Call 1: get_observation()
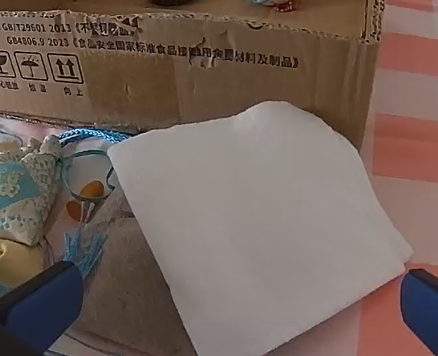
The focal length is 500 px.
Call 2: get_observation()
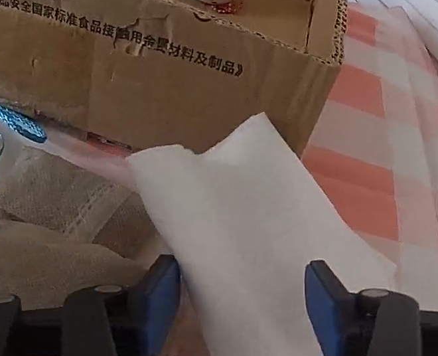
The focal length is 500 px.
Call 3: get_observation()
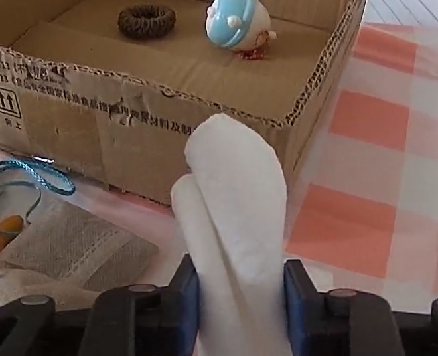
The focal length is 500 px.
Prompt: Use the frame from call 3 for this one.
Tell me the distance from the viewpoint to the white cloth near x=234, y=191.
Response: 15.2 cm

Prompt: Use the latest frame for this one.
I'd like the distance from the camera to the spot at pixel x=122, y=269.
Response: 23.9 cm

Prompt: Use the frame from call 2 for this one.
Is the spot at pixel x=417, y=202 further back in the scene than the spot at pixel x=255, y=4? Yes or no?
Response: no

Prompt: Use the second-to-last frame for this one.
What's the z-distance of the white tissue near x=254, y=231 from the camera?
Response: 15.2 cm

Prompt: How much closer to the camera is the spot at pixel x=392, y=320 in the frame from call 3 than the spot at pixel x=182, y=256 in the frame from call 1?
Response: 9.4 cm

